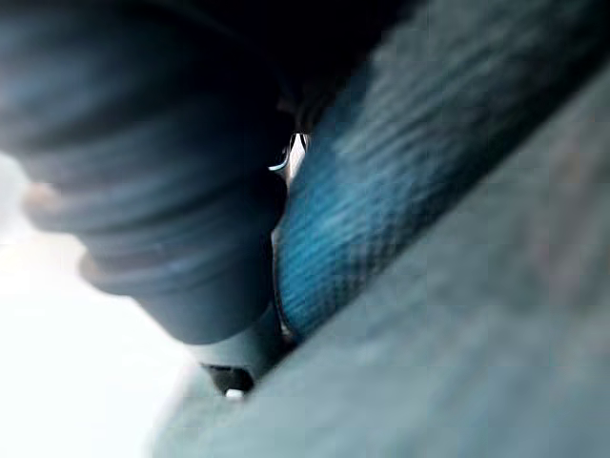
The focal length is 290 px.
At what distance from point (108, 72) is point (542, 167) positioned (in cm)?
13.1

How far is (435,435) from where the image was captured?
3.2 cm

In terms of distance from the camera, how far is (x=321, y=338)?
8.4cm

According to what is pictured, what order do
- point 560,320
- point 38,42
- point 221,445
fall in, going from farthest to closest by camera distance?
point 221,445 → point 38,42 → point 560,320

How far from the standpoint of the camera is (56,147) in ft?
0.31

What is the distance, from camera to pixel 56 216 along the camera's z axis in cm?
9.3

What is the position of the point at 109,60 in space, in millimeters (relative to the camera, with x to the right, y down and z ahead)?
(-59, -56, 88)

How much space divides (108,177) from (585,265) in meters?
0.12

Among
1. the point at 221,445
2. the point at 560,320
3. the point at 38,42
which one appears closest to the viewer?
the point at 560,320

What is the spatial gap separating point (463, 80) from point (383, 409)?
11.0 centimetres

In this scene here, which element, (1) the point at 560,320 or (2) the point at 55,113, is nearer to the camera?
(1) the point at 560,320

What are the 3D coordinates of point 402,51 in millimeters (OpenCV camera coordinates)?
(38, -71, 107)

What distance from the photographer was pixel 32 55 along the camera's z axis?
0.280 feet

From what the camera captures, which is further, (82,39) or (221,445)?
(221,445)

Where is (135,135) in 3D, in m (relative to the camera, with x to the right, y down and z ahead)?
(-0.055, -0.035, 0.096)

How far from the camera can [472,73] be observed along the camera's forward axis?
99 millimetres

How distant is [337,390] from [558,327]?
38 mm

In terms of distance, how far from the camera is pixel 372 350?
0.06 meters

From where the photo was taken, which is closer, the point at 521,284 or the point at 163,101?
the point at 521,284

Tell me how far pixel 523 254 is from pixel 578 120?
71mm

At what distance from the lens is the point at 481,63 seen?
97 millimetres

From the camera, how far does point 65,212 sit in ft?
0.33
